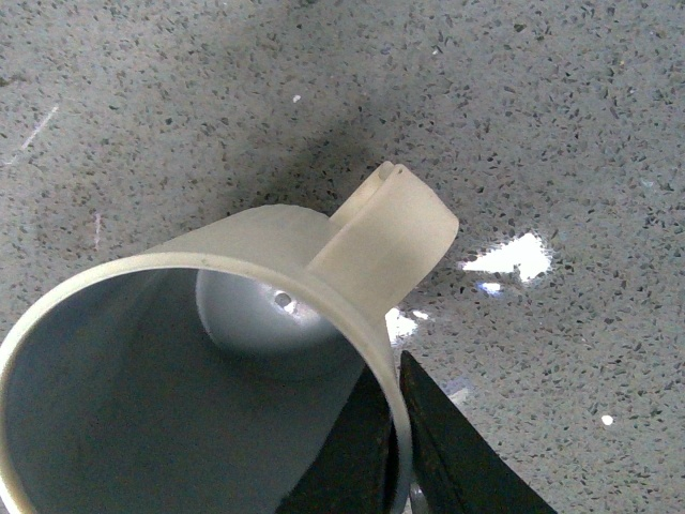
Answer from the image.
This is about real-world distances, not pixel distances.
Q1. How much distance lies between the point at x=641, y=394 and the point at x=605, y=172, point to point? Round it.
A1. 9 centimetres or so.

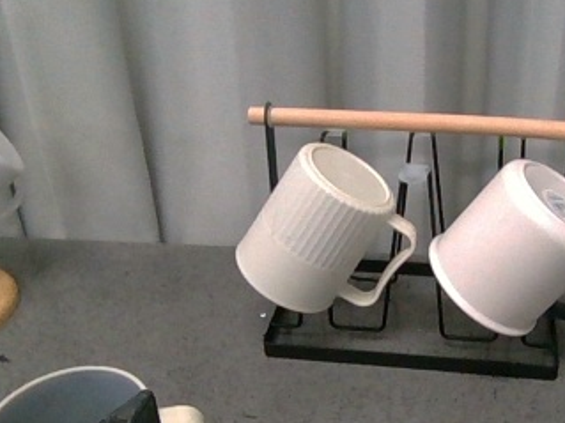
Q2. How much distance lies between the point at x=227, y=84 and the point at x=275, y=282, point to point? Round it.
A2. 22 centimetres or so.

